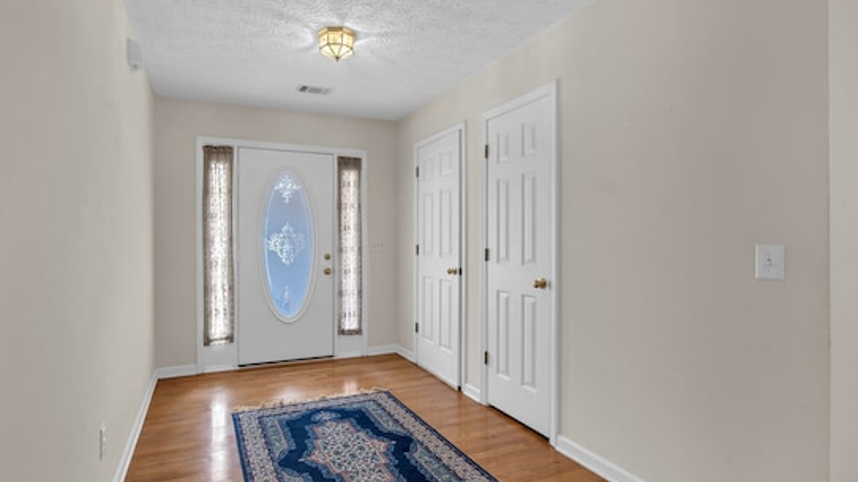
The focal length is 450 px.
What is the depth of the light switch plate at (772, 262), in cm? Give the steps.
Edges: (770, 244), (770, 280)
Actual size: about 13.8 cm
Size in the image = 280 - 244 = 36 px
Distance from the camera = focal length * actual size / size in the image = 450 * 13.8 / 36 = 172.5 cm
